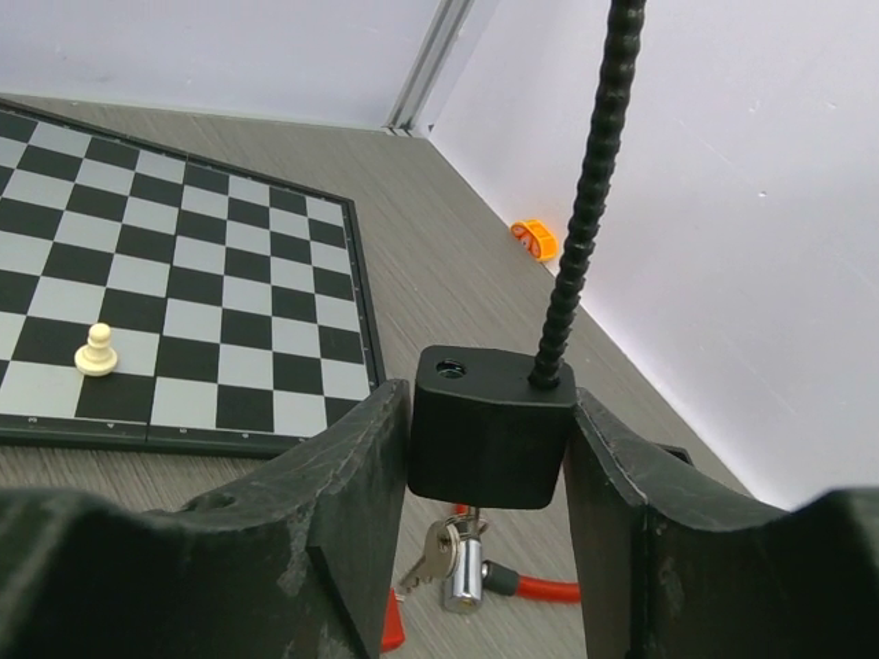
Along the direction of approach, how far does the white pawn at (x=94, y=360) lie ahead of the tips (cm)? About 12.2 cm, forward only.
What's the approach distance from the fingertips to the silver cylinder at (x=466, y=589) (cm)? Still 2.8 cm.
Which way to the silver cylinder at (x=466, y=589) from the tool tip, left or right? Confirmed: left.
Must the jaws be moved left so they line up with the white pawn at (x=94, y=360)? Yes or no? yes
